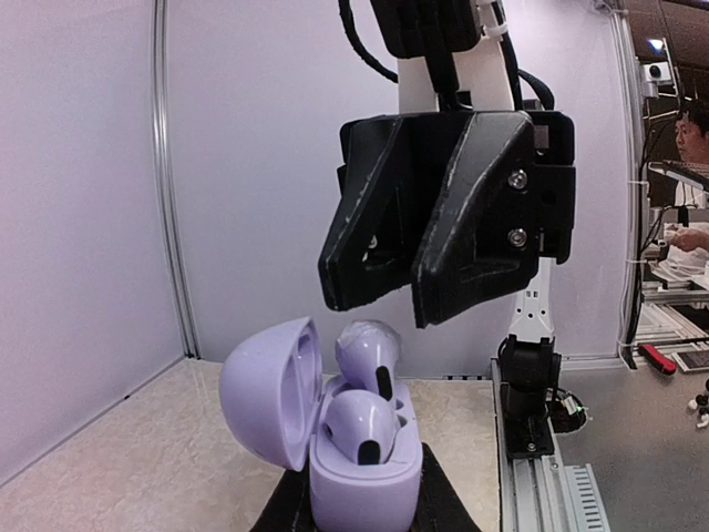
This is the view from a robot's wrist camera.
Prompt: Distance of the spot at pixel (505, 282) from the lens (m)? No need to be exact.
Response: Approximately 0.13 meters

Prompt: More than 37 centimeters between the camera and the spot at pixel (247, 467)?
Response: Yes

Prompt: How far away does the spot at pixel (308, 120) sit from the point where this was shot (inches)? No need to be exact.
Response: Approximately 30 inches

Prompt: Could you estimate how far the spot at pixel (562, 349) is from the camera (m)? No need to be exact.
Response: Approximately 0.72 meters

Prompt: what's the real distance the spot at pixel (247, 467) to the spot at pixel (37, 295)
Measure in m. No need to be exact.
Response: Approximately 0.47 meters

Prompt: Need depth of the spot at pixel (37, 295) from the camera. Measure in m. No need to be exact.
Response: Approximately 0.53 meters

